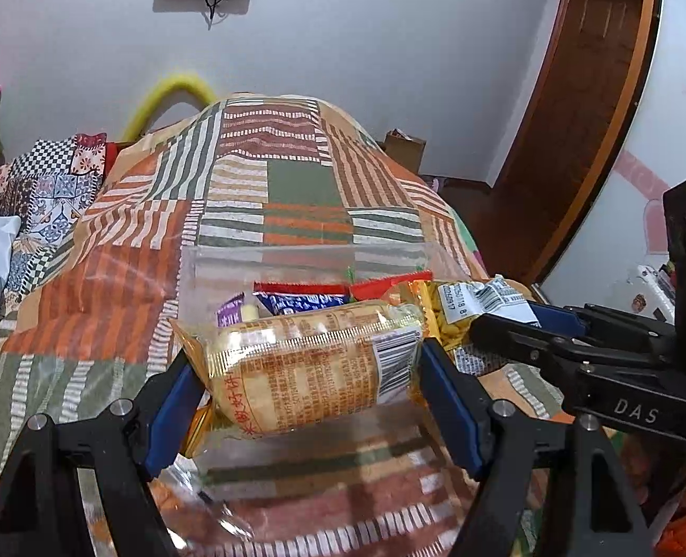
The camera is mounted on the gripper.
Depth-wise, point 43,348 or point 544,215: which comes first?
[A] point 544,215
[B] point 43,348
Answer: [B]
Can you tell how far point 249,63 is from the camera?
[A] 11.0 inches
[B] 28.3 inches
[C] 45.4 inches
[D] 17.6 inches
Answer: [C]
depth check: point 544,53 vs point 281,143, which is farther
[A] point 544,53
[B] point 281,143
Answer: [A]
